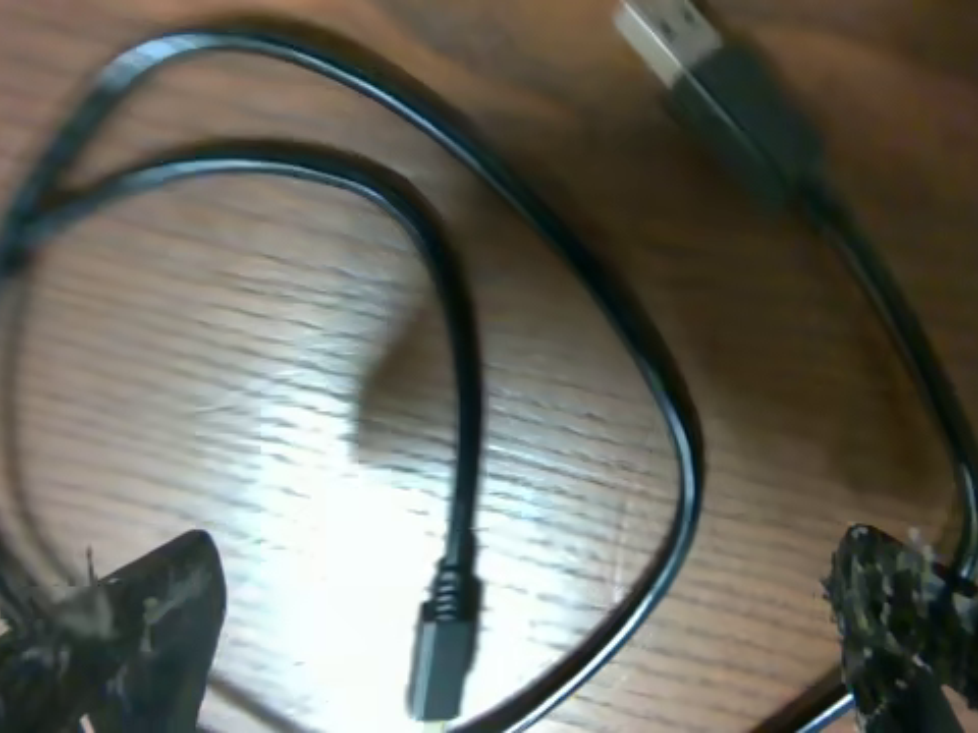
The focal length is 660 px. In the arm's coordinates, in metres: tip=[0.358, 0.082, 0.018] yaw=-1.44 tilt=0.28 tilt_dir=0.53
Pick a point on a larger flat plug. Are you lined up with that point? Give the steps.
Larger flat plug: at (695, 64)
Going straight down, the gripper lands at: (531, 528)
Error right in the picture ≈ 0.023 m
Error up in the picture ≈ 0.078 m
Picture right, in the arm's axes = (cos(yaw), sin(yaw)) = (cos(-1.44), sin(-1.44)) = (0.130, -0.991)
Picture up, in the arm's axes = (-sin(yaw), cos(yaw)) = (0.991, 0.130)
Move = error right × picture right + error up × picture up = 0.023 × (0.130, -0.991) + 0.078 × (0.991, 0.130) = (0.080, -0.013) m
Goal = tip + move = (0.358, 0.082) + (0.080, -0.013) = (0.438, 0.069) m
Distance to move = √(0.080² + (-0.013)²) = 0.081 m
Lined up (within 0.02 m)? 0.081 ≥ 0.02, so no
